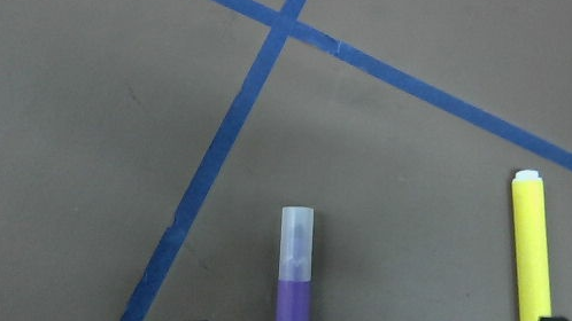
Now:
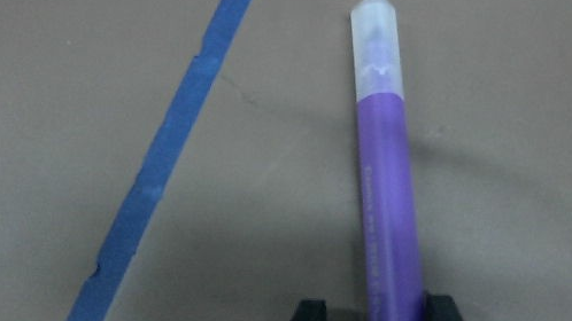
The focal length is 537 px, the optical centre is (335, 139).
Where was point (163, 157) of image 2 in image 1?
[140, 304]
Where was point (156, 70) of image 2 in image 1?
[139, 237]
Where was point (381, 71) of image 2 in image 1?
[297, 264]
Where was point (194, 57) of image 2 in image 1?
[167, 229]
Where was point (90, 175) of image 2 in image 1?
[88, 314]
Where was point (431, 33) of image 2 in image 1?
[340, 220]
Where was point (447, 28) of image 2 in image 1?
[352, 216]
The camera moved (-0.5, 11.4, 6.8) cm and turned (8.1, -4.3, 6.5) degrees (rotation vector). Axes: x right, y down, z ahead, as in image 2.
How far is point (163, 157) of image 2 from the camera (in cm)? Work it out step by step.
Same point in image 1: (140, 304)
Lens distortion: small
Corrected for the turn = (140, 304) rotated by (-8.1, 4.3, -6.5) degrees = (199, 406)
Parallax in y = 406 - 157 = 249 px
Pixels from centre = 406 - 139 = 267 px
Depth = (focal length × move down - pixels from centre × move ahead) / parallax = (537 × 11.4 - 267 × 6.8) / 249 = (6121.8 - 1815.6) / 249 = 4306.2 / 249 = 17.3 cm
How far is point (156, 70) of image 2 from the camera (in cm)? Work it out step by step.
Same point in image 1: (139, 237)
Lens distortion: small
Corrected for the turn = (139, 237) rotated by (-8.1, 4.3, -6.5) degrees = (194, 335)
Parallax in y = 335 - 70 = 265 px
Pixels from centre = 335 - 139 = 196 px
Depth = (focal length × move down - pixels from centre × move ahead) / parallax = (537 × 11.4 - 196 × 6.8) / 265 = (6121.8 - 1332.8) / 265 = 4789 / 265 = 18.1 cm
